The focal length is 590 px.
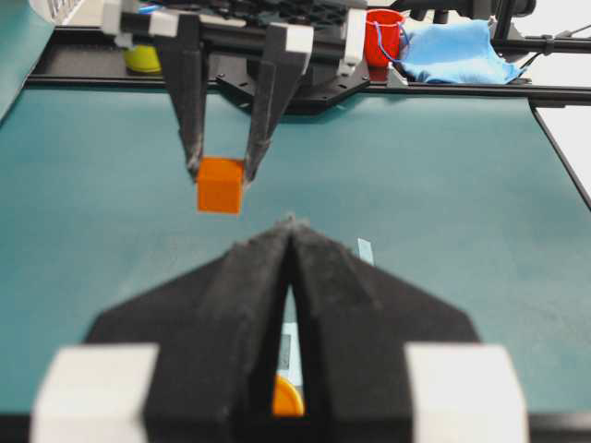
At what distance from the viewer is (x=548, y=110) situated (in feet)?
2.62

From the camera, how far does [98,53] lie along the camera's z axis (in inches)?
33.66

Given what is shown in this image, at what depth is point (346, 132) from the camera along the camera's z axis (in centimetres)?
72.1

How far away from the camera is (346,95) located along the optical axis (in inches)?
30.32

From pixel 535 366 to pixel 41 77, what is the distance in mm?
677

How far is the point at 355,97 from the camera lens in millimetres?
793

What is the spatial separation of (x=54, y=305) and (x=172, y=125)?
0.30 meters

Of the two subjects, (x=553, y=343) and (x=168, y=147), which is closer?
(x=553, y=343)

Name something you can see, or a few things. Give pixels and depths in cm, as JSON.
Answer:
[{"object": "blue cloth", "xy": [452, 51], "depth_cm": 87.7}, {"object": "red cup", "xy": [383, 35], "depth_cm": 89.3}, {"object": "block", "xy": [220, 185], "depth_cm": 27.7}]

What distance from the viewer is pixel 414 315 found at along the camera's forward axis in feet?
0.23

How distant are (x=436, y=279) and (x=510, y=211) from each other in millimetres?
142

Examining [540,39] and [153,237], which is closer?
[153,237]

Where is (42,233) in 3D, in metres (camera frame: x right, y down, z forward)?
(-0.231, 0.015, 0.557)

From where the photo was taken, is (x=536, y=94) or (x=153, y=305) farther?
(x=536, y=94)

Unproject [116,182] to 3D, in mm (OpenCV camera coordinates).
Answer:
(-179, -38, 625)

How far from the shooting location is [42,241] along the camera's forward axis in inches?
21.54

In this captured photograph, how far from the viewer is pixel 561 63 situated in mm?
936

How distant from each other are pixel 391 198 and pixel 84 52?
0.52 m
